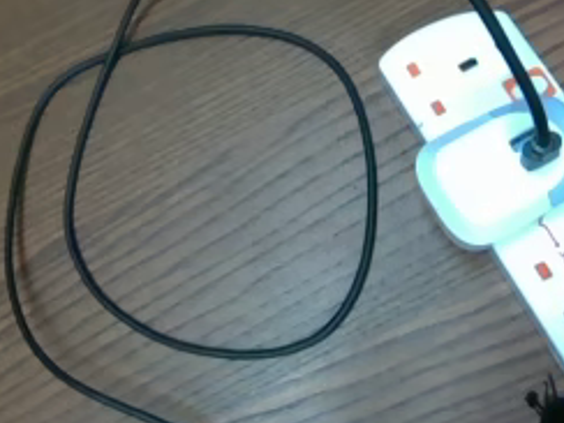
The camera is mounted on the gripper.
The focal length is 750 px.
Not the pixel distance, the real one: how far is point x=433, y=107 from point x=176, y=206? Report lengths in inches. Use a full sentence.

The distance from point x=433, y=107 to point x=176, y=206 is 5.6 inches.

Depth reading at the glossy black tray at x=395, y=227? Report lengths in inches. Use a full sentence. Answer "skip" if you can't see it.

skip

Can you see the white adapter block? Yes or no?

yes

